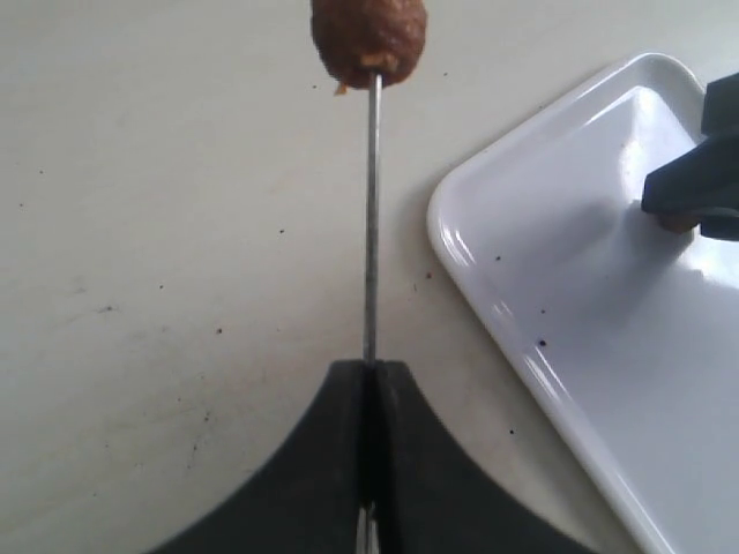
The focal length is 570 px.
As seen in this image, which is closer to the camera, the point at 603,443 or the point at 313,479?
the point at 313,479

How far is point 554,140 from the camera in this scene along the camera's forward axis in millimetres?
303

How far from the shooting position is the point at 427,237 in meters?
0.275

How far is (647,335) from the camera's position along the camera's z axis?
29.4 centimetres

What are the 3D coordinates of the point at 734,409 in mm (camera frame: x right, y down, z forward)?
(192, 83, 300)

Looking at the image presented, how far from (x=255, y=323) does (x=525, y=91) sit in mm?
187

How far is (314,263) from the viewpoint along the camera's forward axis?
0.258 metres

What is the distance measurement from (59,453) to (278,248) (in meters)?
0.116

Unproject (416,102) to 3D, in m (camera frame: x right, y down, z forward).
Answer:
(0.025, -0.075, 0.288)

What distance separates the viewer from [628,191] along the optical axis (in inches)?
12.16

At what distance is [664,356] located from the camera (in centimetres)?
29.4

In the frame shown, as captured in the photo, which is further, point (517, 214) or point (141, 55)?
point (517, 214)

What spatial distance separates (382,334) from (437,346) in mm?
27

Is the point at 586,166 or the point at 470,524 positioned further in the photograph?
the point at 586,166

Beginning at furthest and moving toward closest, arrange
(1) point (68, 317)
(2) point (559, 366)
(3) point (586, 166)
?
(3) point (586, 166) > (2) point (559, 366) > (1) point (68, 317)

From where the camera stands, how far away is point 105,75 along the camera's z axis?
0.250 meters

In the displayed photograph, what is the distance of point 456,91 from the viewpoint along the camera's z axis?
0.295 metres

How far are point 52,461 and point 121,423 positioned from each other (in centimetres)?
2.7

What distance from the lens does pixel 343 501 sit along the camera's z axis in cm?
6.9

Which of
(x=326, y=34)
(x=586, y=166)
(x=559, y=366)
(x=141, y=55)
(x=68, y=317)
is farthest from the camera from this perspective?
(x=586, y=166)

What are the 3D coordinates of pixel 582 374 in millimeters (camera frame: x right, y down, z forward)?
(106, 60, 280)

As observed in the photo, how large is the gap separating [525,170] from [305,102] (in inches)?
4.64
